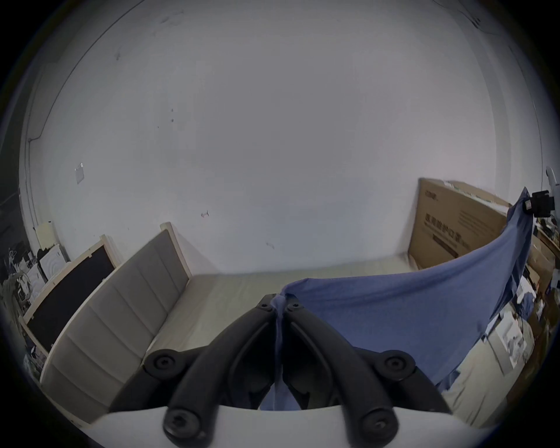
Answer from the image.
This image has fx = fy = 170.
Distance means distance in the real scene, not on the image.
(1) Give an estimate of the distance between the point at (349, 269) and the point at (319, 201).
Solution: Roughly 0.431 m
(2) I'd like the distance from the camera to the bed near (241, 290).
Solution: Roughly 0.836 m
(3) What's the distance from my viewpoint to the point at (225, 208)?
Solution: Roughly 0.836 m
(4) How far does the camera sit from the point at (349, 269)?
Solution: Roughly 0.875 m
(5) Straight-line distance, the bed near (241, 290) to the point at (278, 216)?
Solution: Roughly 0.445 m
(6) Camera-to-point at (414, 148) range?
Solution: Roughly 0.658 m
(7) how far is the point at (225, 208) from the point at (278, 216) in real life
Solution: Roughly 0.284 m
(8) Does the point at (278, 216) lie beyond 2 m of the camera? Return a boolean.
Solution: False
